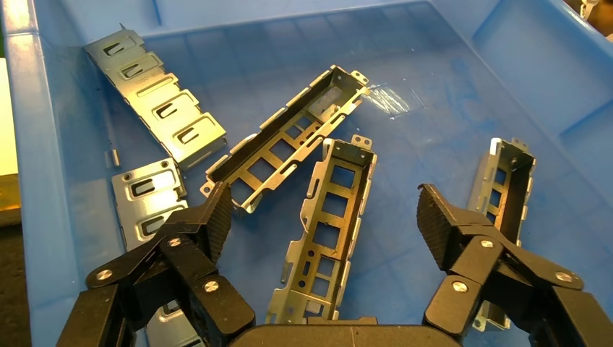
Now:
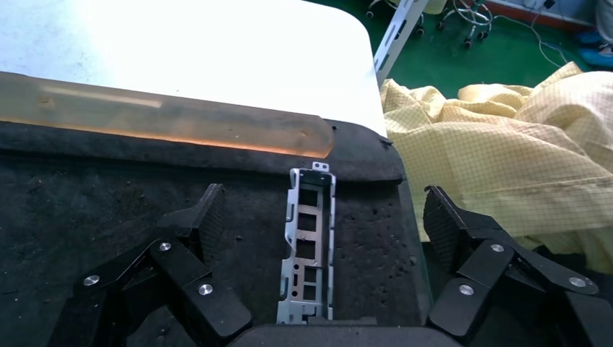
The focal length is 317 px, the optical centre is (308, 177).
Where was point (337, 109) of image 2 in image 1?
hidden
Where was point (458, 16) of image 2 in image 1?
out of view
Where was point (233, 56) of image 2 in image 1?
out of view
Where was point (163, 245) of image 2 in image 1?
on the gripper
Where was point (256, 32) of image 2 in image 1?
out of view
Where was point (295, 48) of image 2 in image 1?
out of view
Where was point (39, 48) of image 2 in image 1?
out of view
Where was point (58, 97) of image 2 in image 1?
out of view
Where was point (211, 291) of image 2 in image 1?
on the gripper
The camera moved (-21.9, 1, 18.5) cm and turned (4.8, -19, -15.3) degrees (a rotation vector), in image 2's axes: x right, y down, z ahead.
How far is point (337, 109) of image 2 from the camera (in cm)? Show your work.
In image 1: hidden, so can't triangulate
Estimated depth ≈ 33.9 cm
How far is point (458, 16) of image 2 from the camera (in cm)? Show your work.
In image 1: out of view, so can't triangulate
Estimated depth ≈ 224.0 cm
